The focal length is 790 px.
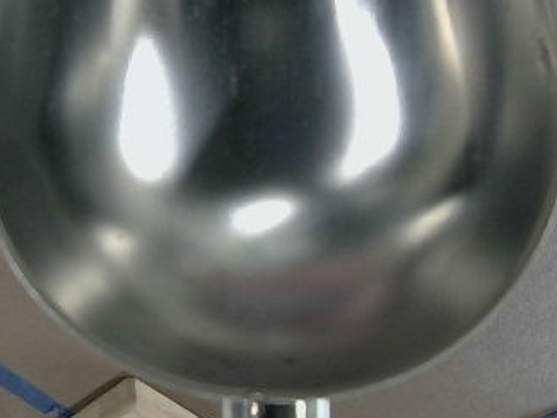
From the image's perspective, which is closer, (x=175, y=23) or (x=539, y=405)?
(x=175, y=23)

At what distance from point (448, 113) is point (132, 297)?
56 mm

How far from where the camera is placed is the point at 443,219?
12.4 cm

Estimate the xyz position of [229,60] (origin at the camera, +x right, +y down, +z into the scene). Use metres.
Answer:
(-0.007, -0.022, 0.114)

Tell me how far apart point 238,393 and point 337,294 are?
0.067 ft

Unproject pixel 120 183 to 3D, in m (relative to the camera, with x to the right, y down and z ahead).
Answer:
(-0.023, -0.004, 0.116)

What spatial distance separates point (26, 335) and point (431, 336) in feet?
0.810

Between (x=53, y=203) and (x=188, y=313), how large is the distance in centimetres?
2.7

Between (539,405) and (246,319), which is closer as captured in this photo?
(246,319)

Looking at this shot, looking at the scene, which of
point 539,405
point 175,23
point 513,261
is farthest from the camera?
point 539,405

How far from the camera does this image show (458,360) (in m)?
0.407

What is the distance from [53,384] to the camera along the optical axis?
357 mm

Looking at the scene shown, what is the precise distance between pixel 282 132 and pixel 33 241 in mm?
43

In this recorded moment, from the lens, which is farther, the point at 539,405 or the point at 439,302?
the point at 539,405

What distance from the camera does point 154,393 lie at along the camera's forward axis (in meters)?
0.366

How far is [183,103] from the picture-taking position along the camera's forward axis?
0.373 ft

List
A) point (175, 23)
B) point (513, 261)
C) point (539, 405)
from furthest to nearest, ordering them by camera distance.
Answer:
point (539, 405)
point (513, 261)
point (175, 23)

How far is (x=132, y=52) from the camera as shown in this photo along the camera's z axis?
114 mm

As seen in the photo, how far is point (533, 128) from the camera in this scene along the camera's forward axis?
132mm

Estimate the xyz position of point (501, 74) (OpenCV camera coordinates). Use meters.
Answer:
(0.035, -0.021, 0.128)

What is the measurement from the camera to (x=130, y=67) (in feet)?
0.374

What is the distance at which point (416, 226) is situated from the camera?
122mm
